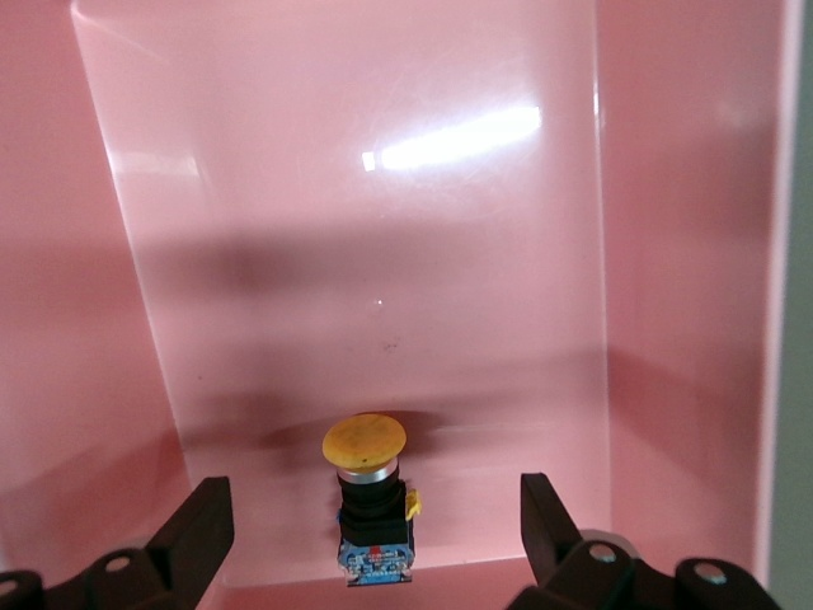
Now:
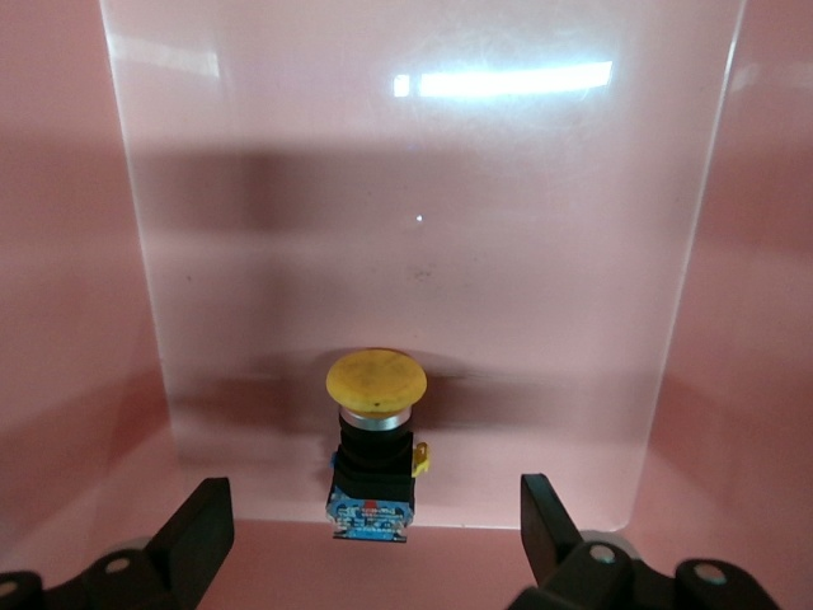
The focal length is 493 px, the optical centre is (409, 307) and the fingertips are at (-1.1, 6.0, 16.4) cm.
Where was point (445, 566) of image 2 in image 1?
[451, 599]
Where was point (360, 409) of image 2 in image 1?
[351, 467]
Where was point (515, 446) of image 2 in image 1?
[496, 480]
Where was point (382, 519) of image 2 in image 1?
[387, 562]
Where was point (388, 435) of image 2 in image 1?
[381, 485]
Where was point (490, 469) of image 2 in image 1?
[480, 505]
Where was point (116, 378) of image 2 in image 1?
[138, 444]
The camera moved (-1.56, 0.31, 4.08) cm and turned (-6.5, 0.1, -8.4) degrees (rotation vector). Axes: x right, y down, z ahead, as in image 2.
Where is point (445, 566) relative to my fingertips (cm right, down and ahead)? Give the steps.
In image 1: (451, 599)
Lens distortion: small
Without the rotation = (451, 599) rotated by (6.5, -0.1, 8.4) degrees = (411, 531)
Parallax in y = 531 − 566 = -35 px
Pixels from centre = 531 − 307 = 224 px
Depth = (focal length × move down − pixels from centre × move ahead) ÷ parallax = (493 × 0.31 − 224 × 4.08) ÷ (-35) = (152.83 − 913.92) ÷ (-35) = -761.09 ÷ (-35) = 21.7 cm
Right of the camera = (x − centre x) × depth ÷ focal length = (445 − 409) × 21.7 ÷ 493 = 1.6 cm
Down from the camera = (y − centre y) × depth ÷ focal length = (566 − 307) × 21.7 ÷ 493 = 11.4 cm
Offset = (right, down, depth) − fingertips = (1.6, 11.4, 21.7) − (-1.1, 6.0, 16.4) = (2.7, 5.4, 5.3) cm
Between the fingers? no
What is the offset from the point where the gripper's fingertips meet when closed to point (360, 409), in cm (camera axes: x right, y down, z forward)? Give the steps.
In image 1: (351, 467)
Lens distortion: small
Without the rotation = (351, 467) rotated by (6.5, -0.1, 8.4) degrees = (334, 398)
Parallax in x = 334 − 360 = -26 px
Pixels from centre = 334 − 409 = -75 px
Depth = (focal length × move right − pixels from centre × move ahead) ÷ parallax = (493 × (-1.56) − (-75) × 4.08) ÷ (-26) = (-769.08 − (-306)) ÷ (-26) = -463.08 ÷ (-26) = 17.8 cm
Right of the camera = (x − centre x) × depth ÷ focal length = (360 − 409) × 17.8 ÷ 493 = -1.8 cm
Down from the camera = (y − centre y) × depth ÷ focal length = (409 − 307) × 17.8 ÷ 493 = 3.7 cm
Offset = (right, down, depth) − fingertips = (-1.8, 3.7, 17.8) − (-1.1, 6.0, 16.4) = (-0.7, -2.3, 1.4) cm
Between the fingers? no
